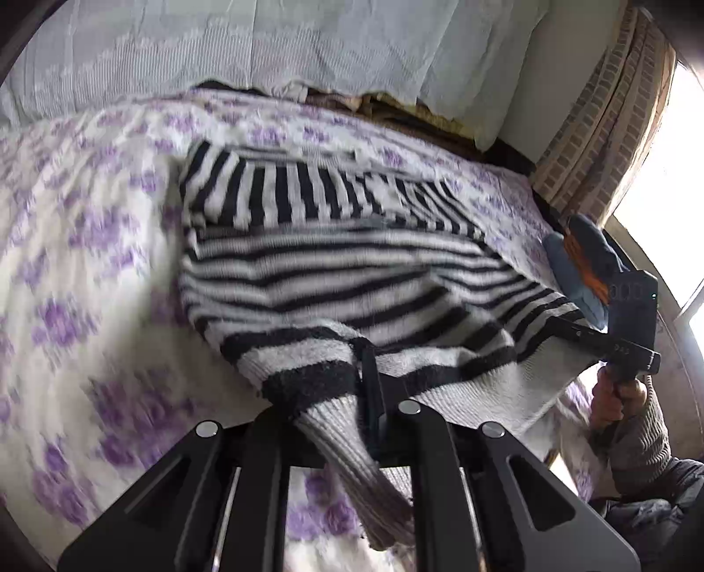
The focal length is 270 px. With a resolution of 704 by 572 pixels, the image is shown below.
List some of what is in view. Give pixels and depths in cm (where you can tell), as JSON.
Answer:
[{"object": "striped sweater", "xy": [343, 273], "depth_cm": 21.8}, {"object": "bed", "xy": [79, 246]}]

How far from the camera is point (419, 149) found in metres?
0.529

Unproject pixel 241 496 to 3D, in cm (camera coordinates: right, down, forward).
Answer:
(-2.4, 4.6, 4.4)

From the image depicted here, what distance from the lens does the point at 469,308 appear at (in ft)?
0.702

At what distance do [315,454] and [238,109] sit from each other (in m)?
0.533

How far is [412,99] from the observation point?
1.917 feet

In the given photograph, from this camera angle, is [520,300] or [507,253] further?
[507,253]

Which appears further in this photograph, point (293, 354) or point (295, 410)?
point (293, 354)

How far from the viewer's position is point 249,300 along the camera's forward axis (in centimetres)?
17.7

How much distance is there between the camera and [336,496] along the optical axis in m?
0.118

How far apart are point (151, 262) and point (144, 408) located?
11.2 centimetres

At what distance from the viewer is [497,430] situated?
65 mm

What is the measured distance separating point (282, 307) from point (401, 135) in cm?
54.1

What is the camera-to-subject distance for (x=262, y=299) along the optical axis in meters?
0.182

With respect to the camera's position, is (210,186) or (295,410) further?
(210,186)

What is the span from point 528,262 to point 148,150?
64.9cm

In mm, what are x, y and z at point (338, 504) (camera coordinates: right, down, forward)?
(-6, 119, 115)

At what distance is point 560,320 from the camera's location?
0.205m
